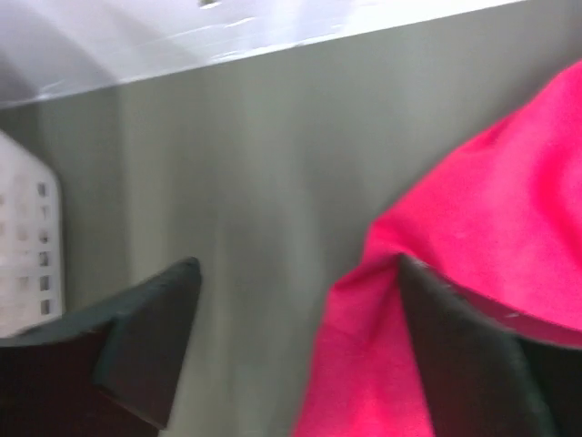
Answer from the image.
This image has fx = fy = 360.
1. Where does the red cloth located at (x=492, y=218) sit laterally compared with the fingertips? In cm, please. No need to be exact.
8 right
